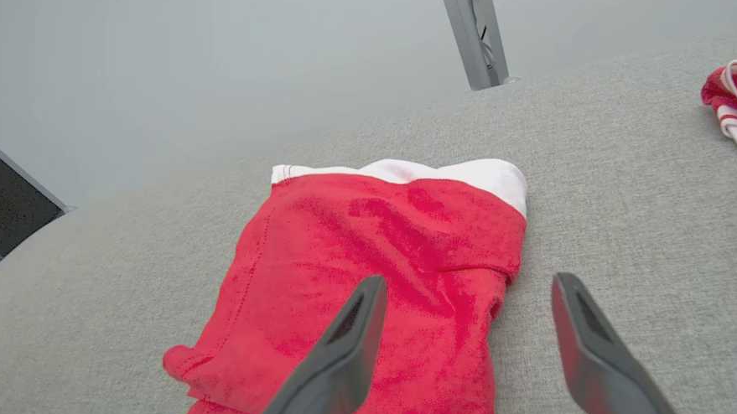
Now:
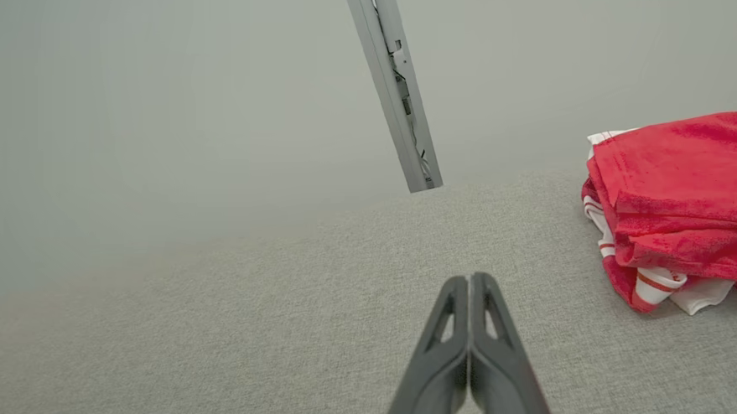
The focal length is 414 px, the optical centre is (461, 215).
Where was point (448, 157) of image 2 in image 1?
[514, 39]
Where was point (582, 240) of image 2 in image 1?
[719, 165]
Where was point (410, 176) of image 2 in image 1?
[469, 62]
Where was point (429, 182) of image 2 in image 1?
[491, 69]
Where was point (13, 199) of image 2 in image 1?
[69, 107]
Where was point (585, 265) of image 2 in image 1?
[728, 205]
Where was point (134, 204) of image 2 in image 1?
[184, 107]
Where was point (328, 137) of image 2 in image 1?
[374, 20]
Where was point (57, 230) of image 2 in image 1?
[118, 136]
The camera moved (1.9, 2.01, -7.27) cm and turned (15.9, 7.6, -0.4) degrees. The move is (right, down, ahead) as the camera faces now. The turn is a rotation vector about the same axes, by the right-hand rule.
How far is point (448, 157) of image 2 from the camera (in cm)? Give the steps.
In image 1: (514, 39)
Lens distortion: small
With the camera's turn undone = (514, 39) rotated by (-15.9, -7.6, 0.4) degrees = (457, 164)
Parallax in x = 457 - 448 = 9 px, too small to triangulate
Depth by eye ≈ 76.7 cm
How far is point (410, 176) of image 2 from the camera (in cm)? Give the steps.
In image 1: (469, 62)
Lens distortion: small
With the camera's turn undone = (469, 62) rotated by (-15.9, -7.6, 0.4) degrees = (415, 183)
Parallax in y = 183 - 176 = 7 px, too small to triangulate
Depth by eye ≈ 77.6 cm
